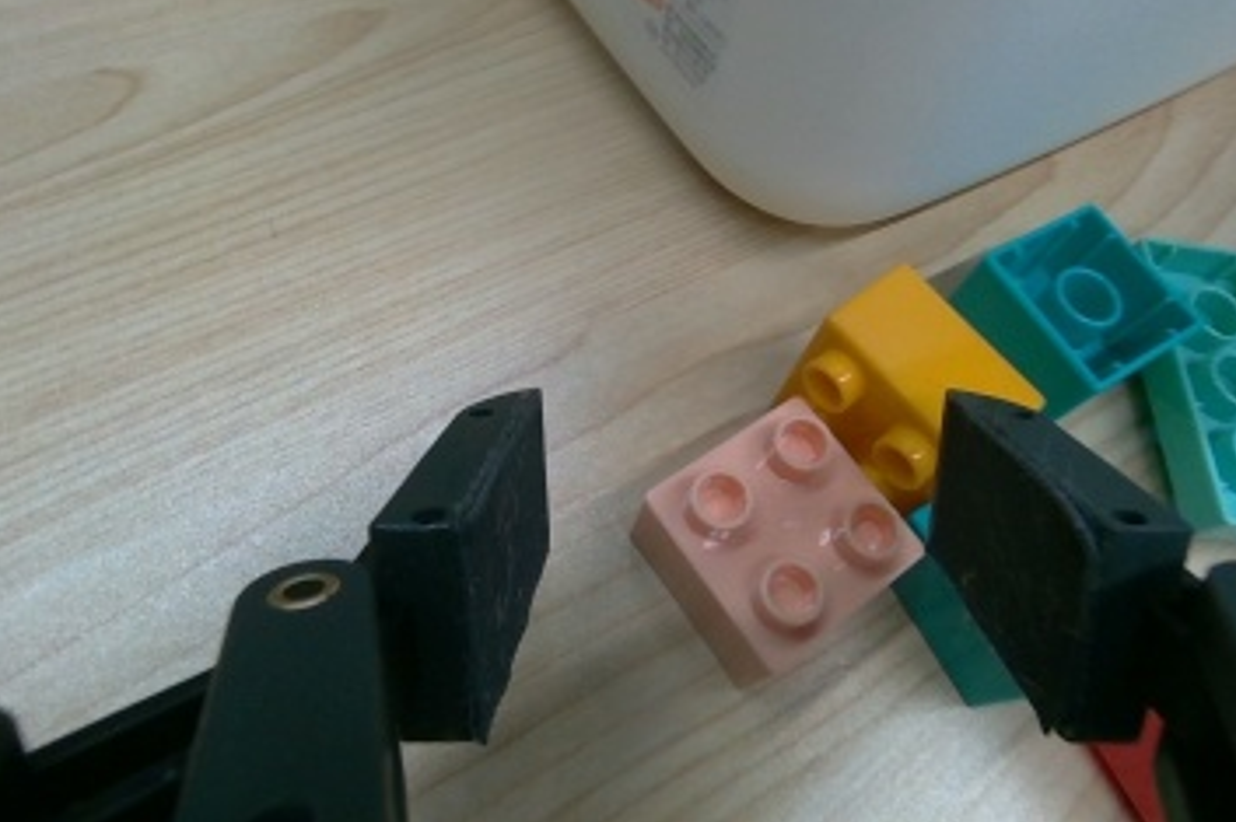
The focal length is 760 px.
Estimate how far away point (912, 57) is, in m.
0.11
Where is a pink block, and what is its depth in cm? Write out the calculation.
Position in the image: (775, 540)
Opposite edges: (684, 606), (864, 478)
Apparent size = sqrt((864 - 684)^2 + (606 - 478)^2) = 221 px
True size: about 3.4 cm
Distance = focal length * true size / apparent size = 760 * 3.4 / 221 = 11.7 cm
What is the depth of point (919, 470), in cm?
11.3
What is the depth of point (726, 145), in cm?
14.0
